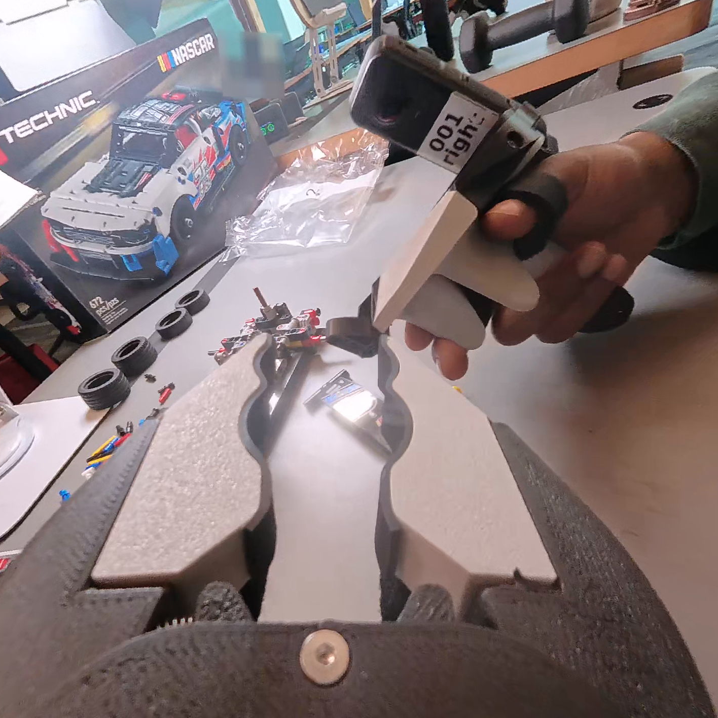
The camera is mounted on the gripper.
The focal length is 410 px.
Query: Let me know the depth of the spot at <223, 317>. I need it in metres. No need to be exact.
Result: 0.46 m
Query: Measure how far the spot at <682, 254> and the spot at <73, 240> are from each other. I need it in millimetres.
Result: 606 mm
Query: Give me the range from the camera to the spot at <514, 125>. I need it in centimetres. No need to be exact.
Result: 19 cm
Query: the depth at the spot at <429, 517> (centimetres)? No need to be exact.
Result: 7 cm
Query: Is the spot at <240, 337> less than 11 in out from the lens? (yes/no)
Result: no
